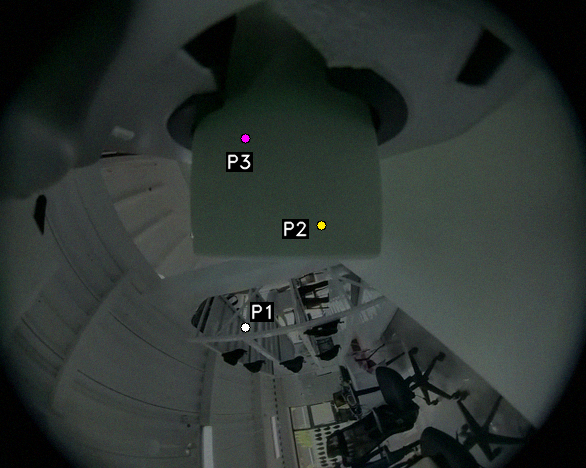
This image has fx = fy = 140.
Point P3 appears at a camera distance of 7.6cm.
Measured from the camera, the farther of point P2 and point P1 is point P1.
